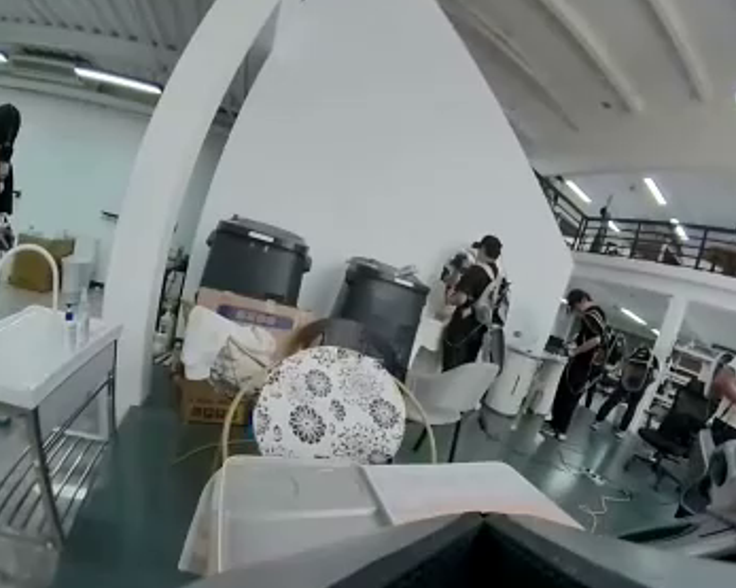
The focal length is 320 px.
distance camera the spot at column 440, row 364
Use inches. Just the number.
112.6
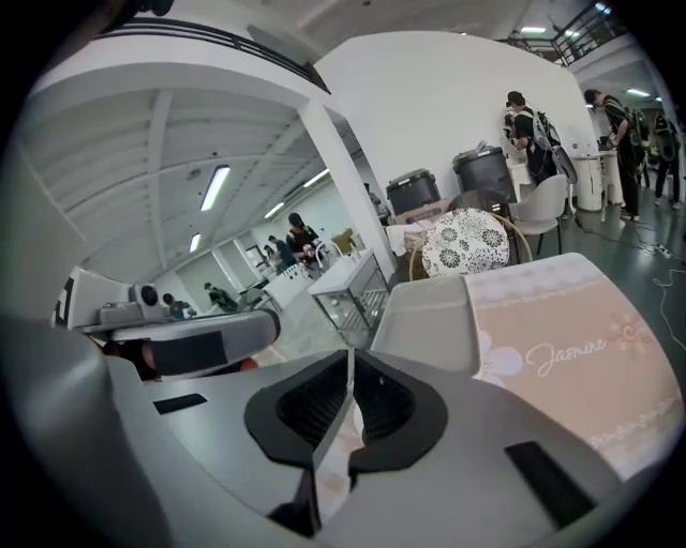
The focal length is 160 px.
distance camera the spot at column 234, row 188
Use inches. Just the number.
101.4
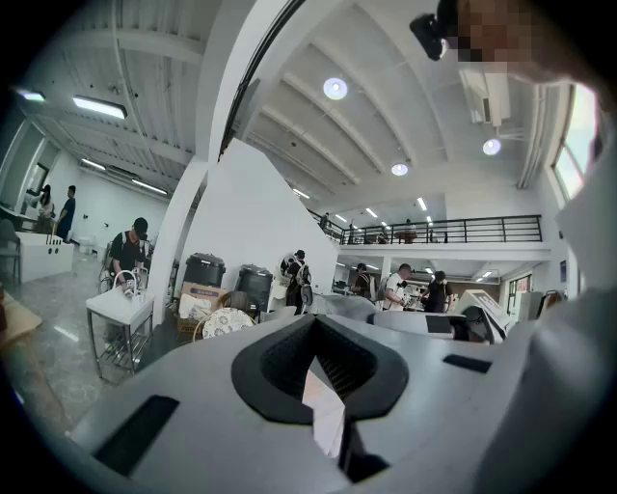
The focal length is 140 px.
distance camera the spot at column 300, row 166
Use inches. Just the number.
248.6
